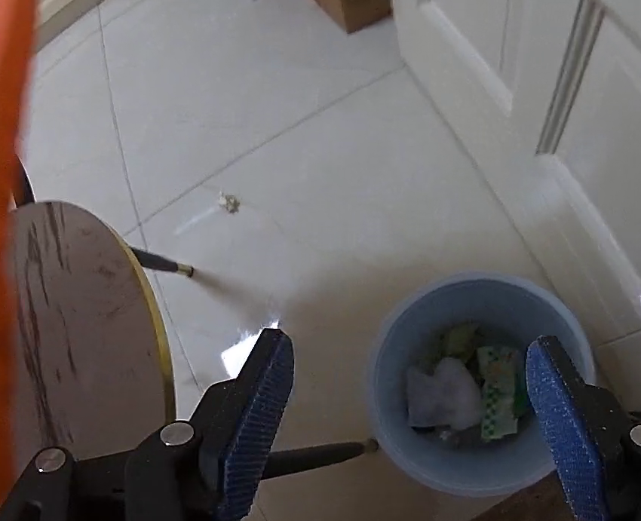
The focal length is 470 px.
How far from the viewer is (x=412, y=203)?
31.12 inches

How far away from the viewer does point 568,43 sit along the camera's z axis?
12.30 inches

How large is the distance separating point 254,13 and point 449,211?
0.698m

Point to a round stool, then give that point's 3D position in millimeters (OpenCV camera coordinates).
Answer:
(80,345), at (-198, 71, 355)

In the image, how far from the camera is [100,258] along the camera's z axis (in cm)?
37.6

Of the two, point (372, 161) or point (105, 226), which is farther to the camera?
point (372, 161)

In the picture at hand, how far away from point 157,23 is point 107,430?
115.1 cm

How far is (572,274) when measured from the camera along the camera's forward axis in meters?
0.570

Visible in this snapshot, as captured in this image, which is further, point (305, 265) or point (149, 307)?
point (305, 265)

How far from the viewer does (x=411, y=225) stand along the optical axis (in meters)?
0.779

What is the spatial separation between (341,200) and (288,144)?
16.5cm

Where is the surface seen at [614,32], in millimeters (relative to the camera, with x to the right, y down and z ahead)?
(196, -155, 257)

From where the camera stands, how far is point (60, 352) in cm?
35.9

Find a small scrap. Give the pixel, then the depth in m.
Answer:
(230, 203), 0.887 m

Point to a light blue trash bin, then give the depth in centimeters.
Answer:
(398, 442), 47.2 centimeters

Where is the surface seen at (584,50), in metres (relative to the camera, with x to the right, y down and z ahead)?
(0.198, -0.161, 0.304)

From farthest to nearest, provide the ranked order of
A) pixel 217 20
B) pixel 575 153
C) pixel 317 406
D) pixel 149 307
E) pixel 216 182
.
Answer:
pixel 217 20
pixel 216 182
pixel 317 406
pixel 575 153
pixel 149 307

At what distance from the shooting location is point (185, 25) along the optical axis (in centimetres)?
110.6

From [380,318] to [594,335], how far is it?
32.6 centimetres

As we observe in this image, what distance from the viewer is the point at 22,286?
396mm
